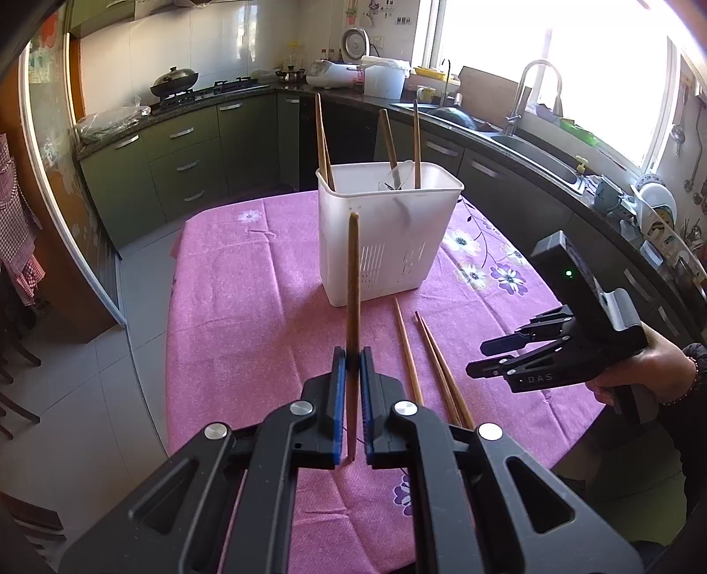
Question: For the log: distance between pixel (226, 93) and the white slotted utensil holder at (385, 247) in cm? Round it.
Answer: 160 centimeters

Question: Tell me how much more distant pixel (291, 86) is than the sink at (530, 146). (Unit: cm) Round it.
Answer: 44 centimeters

Question: Tell me the distance from the viewpoint to the white slotted utensil holder at (385, 247). (Unit: cm) Round it.
Answer: 28 centimeters

Question: Find the depth of pixel (226, 93). (Unit: cm) Round it.
Answer: 116 centimeters

